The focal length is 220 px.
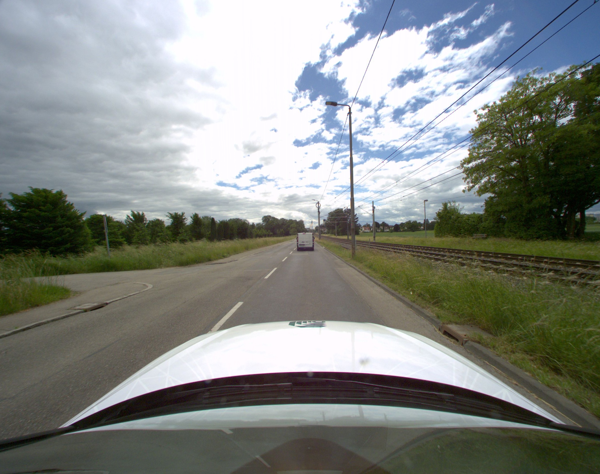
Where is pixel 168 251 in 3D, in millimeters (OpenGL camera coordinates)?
(-10052, -1121, -16604)

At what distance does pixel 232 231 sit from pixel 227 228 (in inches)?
128

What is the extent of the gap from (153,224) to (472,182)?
131ft

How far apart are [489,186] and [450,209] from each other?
8.33 meters

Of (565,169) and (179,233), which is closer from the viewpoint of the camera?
(565,169)

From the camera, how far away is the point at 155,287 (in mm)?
7873

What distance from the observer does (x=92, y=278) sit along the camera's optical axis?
31.6 ft

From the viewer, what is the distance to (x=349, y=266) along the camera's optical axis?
11221 mm

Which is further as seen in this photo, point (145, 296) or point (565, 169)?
point (565, 169)

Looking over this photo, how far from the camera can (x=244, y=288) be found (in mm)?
6824

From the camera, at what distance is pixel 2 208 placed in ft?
40.1

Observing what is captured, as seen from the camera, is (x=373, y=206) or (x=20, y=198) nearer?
(x=20, y=198)

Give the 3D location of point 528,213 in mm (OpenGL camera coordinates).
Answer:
(20934, 2002, -20972)

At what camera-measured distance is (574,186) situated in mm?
18343

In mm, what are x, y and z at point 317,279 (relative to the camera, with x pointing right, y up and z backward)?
(473, -1549, -7986)

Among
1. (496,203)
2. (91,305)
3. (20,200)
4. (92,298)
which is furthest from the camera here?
(496,203)

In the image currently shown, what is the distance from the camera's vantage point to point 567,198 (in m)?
19.6

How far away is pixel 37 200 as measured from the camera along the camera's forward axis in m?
12.5

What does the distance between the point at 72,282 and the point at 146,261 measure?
13.9ft

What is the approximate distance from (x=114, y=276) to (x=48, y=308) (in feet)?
17.1

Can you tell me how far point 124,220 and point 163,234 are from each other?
613 centimetres

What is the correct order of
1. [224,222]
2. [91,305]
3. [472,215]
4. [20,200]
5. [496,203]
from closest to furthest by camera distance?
[91,305], [20,200], [496,203], [472,215], [224,222]

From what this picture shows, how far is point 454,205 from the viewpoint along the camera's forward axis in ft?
114
